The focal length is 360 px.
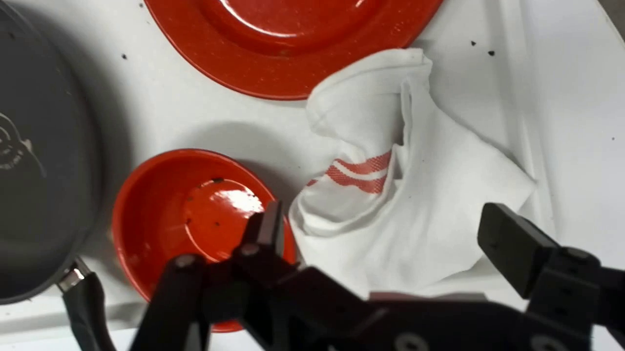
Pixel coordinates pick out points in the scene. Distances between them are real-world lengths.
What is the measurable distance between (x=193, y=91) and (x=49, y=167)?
0.185 metres

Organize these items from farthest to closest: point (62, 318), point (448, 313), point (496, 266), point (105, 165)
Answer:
point (62, 318)
point (105, 165)
point (496, 266)
point (448, 313)

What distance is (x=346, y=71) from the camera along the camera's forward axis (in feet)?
0.902

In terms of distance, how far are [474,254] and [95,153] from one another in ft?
1.139

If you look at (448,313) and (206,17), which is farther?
(206,17)

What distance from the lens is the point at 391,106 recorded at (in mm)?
278

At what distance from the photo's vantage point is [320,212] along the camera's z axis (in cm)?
29.9

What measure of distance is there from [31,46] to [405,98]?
34.9 cm

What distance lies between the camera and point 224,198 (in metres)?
0.343

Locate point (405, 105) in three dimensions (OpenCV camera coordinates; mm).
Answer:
(71, -55, 274)

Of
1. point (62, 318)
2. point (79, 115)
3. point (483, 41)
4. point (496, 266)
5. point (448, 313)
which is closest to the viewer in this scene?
point (448, 313)

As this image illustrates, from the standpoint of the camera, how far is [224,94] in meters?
0.323

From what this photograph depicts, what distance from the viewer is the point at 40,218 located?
389 mm

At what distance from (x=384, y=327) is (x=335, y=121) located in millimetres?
220

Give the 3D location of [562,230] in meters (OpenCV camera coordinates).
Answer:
(0.207, 0.045, 0.297)

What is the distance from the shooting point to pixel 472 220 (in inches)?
11.38

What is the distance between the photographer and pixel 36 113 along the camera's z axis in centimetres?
36.1

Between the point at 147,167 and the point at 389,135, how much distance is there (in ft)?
0.641

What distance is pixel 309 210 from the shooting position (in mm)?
300

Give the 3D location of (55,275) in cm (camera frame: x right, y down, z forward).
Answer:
(-24.3, 9.3, 33.9)

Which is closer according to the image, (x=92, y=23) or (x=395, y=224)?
(x=395, y=224)

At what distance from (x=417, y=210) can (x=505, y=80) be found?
0.120m

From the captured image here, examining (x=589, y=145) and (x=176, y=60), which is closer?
(x=589, y=145)
